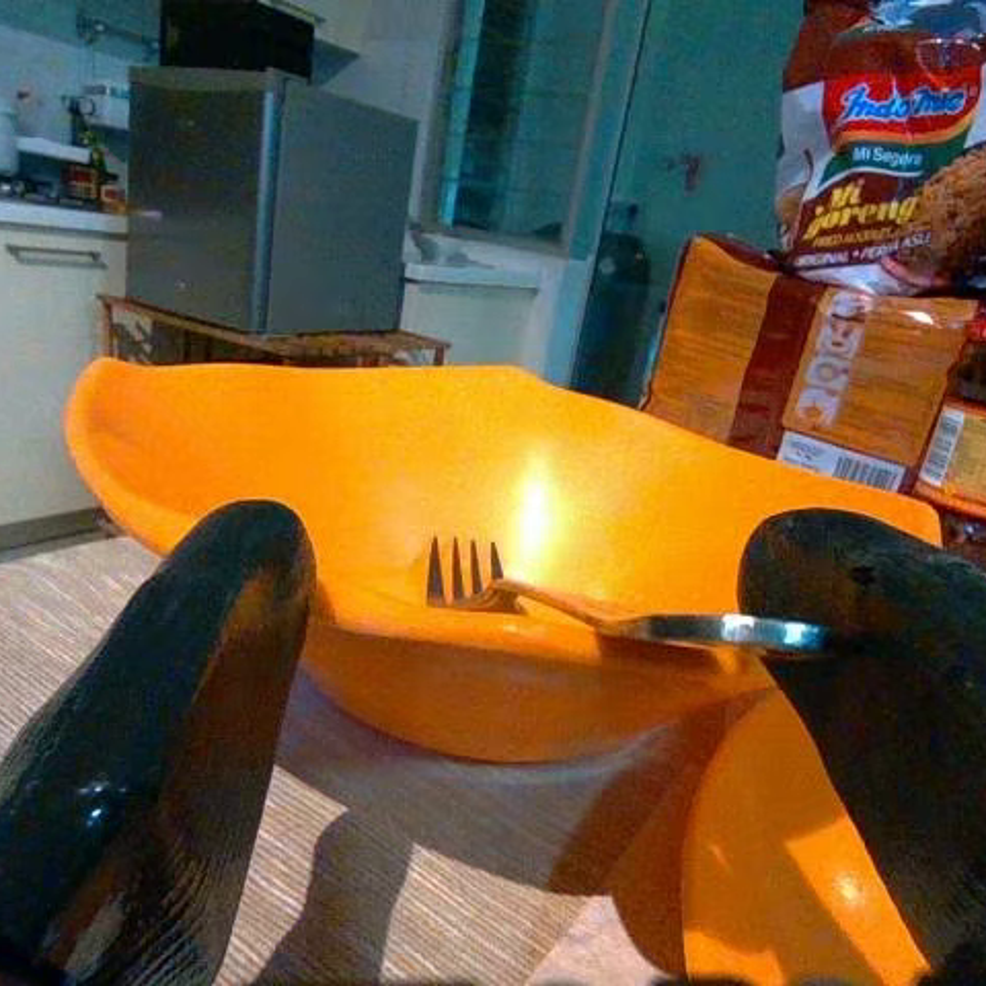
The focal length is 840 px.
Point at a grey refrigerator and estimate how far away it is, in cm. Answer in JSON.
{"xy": [268, 179], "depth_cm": 147.5}
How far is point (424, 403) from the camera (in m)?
0.282
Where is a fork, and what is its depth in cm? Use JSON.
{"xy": [791, 637], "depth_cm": 8.0}
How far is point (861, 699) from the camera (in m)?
0.079
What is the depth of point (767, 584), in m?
0.099
